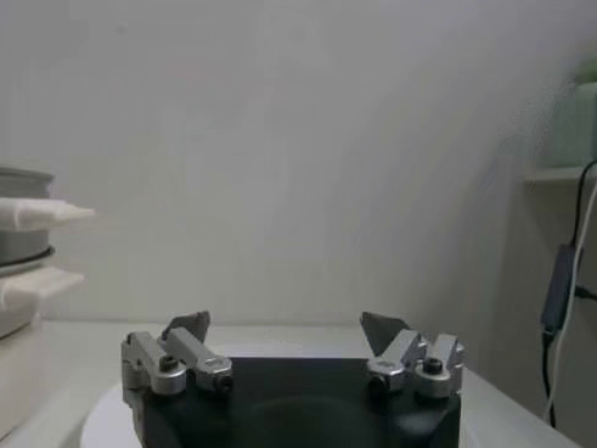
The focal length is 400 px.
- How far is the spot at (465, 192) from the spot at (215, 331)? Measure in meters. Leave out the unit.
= 0.502
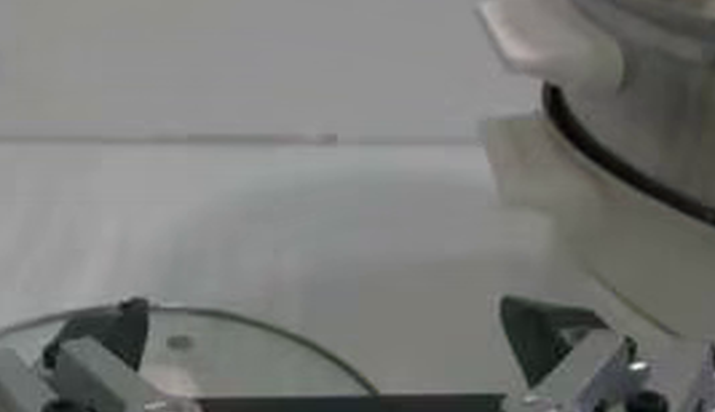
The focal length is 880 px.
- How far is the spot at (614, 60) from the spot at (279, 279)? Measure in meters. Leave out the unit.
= 0.272
